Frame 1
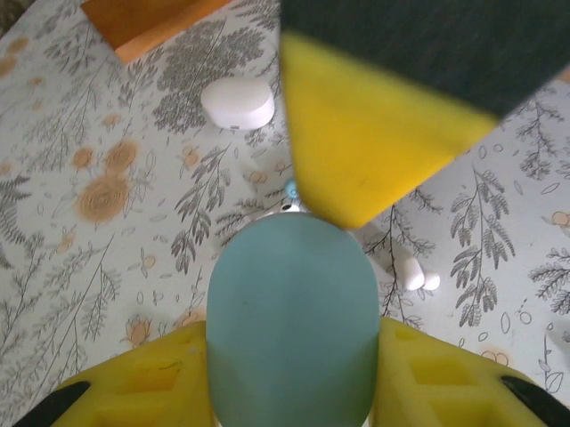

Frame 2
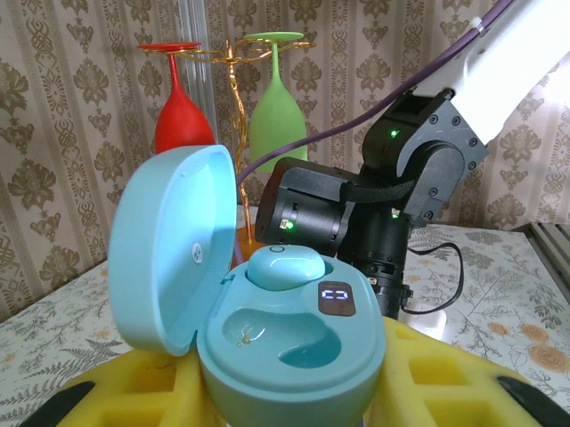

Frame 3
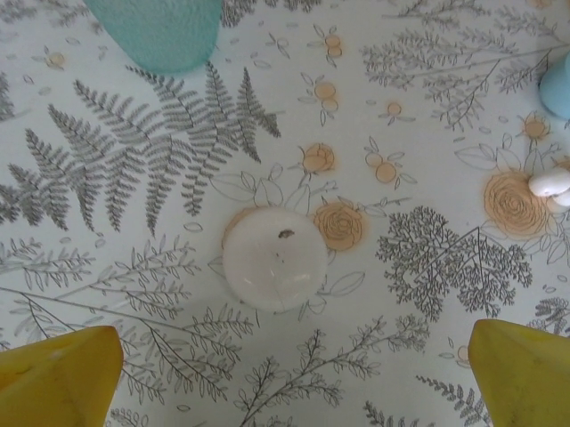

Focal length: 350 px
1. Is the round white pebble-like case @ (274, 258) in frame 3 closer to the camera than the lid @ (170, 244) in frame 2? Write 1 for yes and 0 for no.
0
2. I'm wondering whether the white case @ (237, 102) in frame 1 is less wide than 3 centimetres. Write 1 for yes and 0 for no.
0
